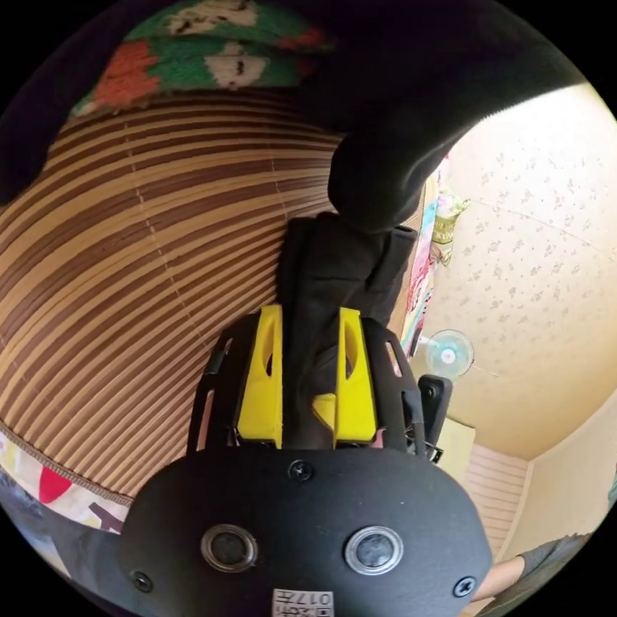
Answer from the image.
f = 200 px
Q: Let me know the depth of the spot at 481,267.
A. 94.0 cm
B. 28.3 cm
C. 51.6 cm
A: A
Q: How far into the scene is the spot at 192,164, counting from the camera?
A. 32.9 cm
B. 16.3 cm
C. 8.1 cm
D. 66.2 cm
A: C
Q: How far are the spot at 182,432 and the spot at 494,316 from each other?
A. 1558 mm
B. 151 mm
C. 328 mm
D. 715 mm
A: A
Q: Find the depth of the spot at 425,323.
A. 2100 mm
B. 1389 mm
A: B
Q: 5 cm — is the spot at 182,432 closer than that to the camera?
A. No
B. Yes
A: A
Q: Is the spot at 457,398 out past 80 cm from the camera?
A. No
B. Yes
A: B
